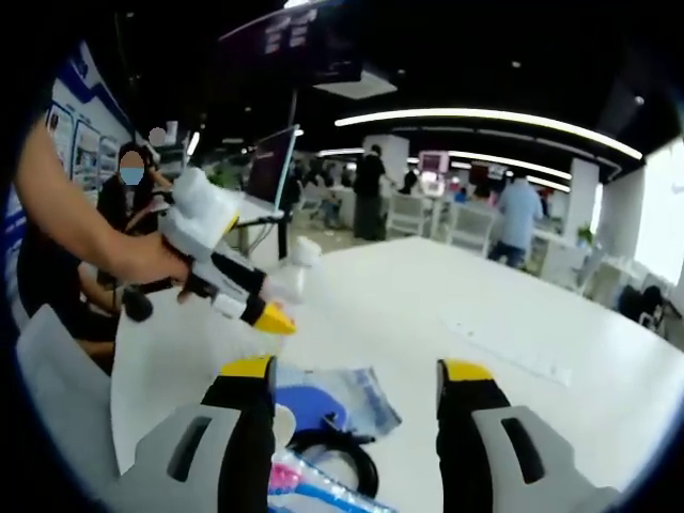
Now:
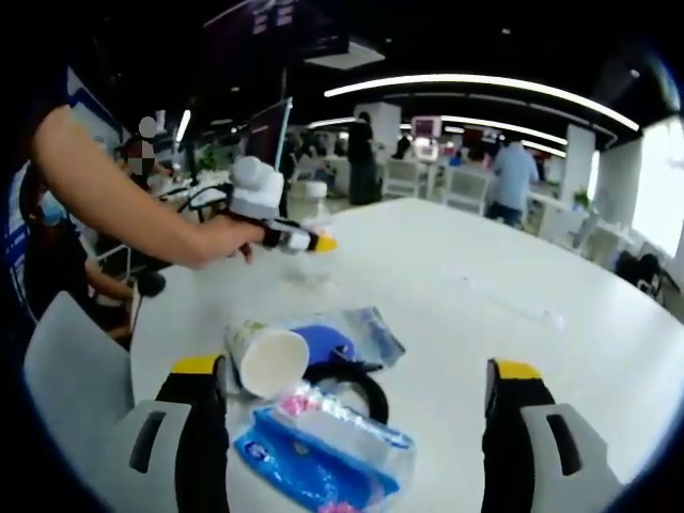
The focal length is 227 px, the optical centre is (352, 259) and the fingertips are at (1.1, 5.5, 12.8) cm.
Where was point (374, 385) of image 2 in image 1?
[366, 458]
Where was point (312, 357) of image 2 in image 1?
[299, 425]
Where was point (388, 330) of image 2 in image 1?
[384, 398]
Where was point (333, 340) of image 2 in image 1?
[324, 405]
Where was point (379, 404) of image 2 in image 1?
[370, 479]
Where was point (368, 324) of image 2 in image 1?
[363, 389]
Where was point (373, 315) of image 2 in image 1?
[369, 378]
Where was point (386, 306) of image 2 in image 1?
[383, 364]
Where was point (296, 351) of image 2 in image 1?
[280, 421]
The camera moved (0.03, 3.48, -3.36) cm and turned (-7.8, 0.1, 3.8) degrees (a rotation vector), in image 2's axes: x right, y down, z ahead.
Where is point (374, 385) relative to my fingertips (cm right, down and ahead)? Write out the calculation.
Same point in image 1: (366, 458)
Lens distortion: too large to triangulate
Depth ≈ 21.7 cm
Right of the camera ≈ 2.4 cm
Down from the camera ≈ 13.5 cm
Offset = (right, down, depth) - fingertips = (2.4, 13.5, 21.7) - (1.1, 5.5, 12.8) = (1.3, 8.0, 8.9) cm
Between the fingers? no
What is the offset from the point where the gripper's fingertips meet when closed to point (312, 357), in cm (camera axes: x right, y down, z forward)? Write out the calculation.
Same point in image 1: (299, 425)
Lens distortion: too large to triangulate
Depth ≈ 24.8 cm
Right of the camera ≈ -4.7 cm
Down from the camera ≈ 11.6 cm
Offset = (right, down, depth) - fingertips = (-4.7, 11.6, 24.8) - (1.1, 5.5, 12.8) = (-5.8, 6.1, 12.0) cm
Between the fingers? no
